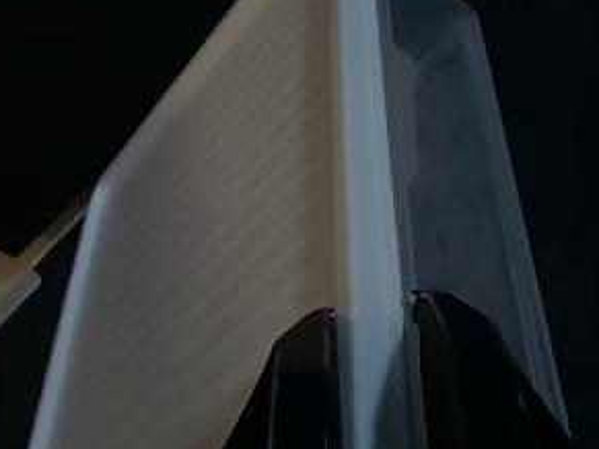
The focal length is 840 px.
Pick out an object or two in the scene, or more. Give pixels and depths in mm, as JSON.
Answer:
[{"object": "white container", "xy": [266, 301], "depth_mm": 164}]

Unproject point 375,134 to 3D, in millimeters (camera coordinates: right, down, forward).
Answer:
(13, -15, 141)

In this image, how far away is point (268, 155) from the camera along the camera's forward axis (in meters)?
0.188

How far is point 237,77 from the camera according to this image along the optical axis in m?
0.223

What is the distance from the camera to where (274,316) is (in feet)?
0.519

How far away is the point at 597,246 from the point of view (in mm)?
671

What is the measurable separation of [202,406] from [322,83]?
71 millimetres

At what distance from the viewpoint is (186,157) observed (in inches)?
9.35

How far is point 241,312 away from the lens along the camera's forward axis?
17.2 cm

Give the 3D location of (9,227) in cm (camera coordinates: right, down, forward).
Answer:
(-21.3, 0.1, 61.3)

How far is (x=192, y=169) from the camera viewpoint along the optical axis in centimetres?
22.9

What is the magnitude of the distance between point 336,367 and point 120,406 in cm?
12.8

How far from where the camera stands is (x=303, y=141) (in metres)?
0.175

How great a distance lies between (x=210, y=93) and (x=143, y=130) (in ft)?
0.176
